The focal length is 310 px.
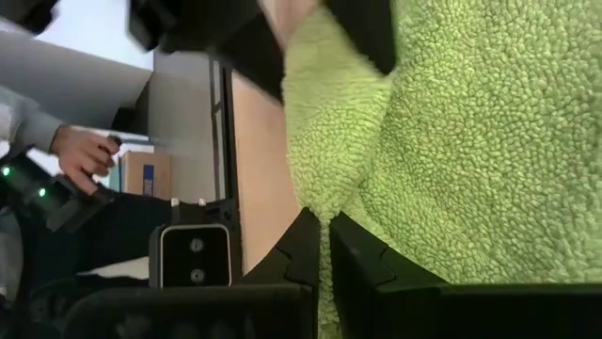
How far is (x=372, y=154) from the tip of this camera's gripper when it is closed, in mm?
29

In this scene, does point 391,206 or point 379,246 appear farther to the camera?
point 391,206

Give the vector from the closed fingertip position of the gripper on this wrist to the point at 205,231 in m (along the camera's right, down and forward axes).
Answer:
(-0.066, 0.018, 0.072)

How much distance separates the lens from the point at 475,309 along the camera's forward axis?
3.5 cm

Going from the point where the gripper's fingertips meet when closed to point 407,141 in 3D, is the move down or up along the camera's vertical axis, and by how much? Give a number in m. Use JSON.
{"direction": "up", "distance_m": 0.028}

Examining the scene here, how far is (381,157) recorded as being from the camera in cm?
10.9

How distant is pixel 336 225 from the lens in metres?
0.09

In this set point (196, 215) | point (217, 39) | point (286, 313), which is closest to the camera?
point (286, 313)

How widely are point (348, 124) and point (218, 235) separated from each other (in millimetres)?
111

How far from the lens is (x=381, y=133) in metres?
0.11

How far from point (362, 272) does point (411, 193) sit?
44 mm

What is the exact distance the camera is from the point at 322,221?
0.10 meters

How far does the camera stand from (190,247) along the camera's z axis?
176 mm

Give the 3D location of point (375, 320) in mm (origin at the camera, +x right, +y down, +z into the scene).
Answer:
(15, 30, 60)

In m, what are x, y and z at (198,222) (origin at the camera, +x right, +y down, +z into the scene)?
(-0.059, 0.031, 0.182)

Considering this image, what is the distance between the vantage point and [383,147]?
10.9cm

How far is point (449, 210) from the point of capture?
0.09 m

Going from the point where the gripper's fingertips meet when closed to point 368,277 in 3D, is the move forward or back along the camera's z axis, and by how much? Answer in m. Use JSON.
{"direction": "back", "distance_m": 0.046}

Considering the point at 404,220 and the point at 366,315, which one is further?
the point at 404,220

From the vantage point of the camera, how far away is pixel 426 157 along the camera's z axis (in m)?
0.10

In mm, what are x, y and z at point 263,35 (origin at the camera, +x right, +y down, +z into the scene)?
(-16, -62, 139)

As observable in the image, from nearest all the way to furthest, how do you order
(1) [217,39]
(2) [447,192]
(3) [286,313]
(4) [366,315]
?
(3) [286,313], (4) [366,315], (2) [447,192], (1) [217,39]

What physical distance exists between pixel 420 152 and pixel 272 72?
8.1 centimetres

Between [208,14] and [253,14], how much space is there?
2.0 cm

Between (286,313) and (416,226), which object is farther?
(416,226)

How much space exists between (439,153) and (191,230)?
14.1cm

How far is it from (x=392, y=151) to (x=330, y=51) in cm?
4.9
